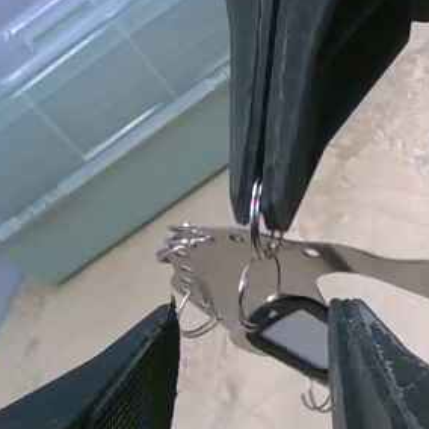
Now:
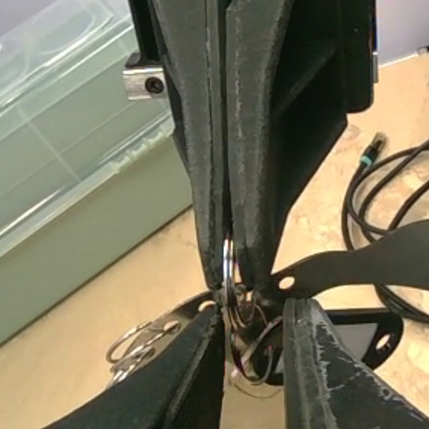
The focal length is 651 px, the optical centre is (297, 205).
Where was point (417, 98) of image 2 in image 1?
out of view
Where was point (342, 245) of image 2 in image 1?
out of view
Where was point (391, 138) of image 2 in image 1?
out of view
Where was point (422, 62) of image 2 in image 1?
out of view
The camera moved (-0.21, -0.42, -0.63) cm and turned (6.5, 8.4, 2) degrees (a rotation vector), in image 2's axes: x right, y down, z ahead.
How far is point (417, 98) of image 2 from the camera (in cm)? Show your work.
Same point in image 1: out of view, so can't triangulate
Depth by eye ≈ 70.3 cm
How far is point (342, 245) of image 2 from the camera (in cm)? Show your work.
Same point in image 1: out of view, so can't triangulate
Depth by eye ≈ 59.7 cm
